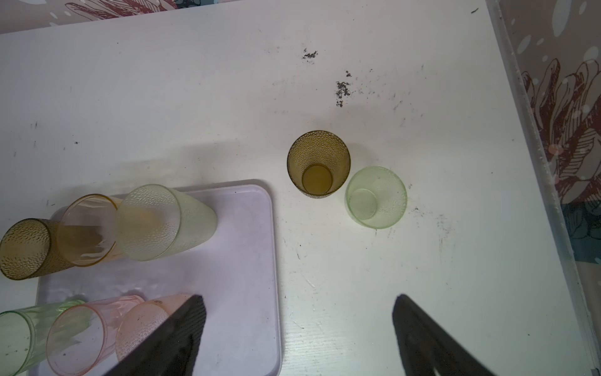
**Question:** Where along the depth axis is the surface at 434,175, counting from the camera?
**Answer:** 33.7 cm

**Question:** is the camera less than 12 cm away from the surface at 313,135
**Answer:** no

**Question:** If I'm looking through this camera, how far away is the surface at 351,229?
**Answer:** 33.0 cm

